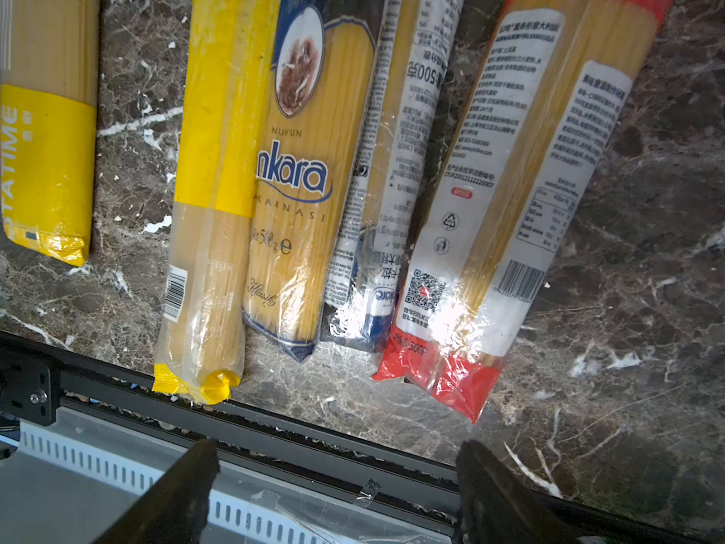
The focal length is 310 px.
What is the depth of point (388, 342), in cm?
22.1
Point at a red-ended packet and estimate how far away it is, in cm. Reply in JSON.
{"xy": [552, 89], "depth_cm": 16.8}
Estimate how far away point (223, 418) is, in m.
0.293
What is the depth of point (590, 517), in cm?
22.2
